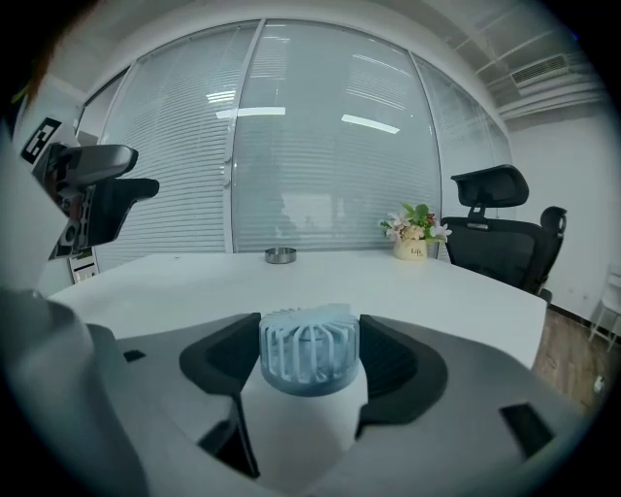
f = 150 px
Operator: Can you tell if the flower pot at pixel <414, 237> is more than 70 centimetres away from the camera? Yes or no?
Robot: No
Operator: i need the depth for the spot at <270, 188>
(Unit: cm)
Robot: 53.3 centimetres
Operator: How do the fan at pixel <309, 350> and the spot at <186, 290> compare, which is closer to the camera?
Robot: The fan at pixel <309, 350>
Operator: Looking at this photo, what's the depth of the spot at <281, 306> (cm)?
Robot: 21.6 centimetres
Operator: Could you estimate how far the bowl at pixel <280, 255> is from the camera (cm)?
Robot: 41.2 centimetres
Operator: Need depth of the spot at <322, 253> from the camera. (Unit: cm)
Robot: 54.8 centimetres
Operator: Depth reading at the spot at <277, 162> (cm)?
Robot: 52.1 centimetres
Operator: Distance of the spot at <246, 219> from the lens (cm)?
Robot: 53.9 centimetres
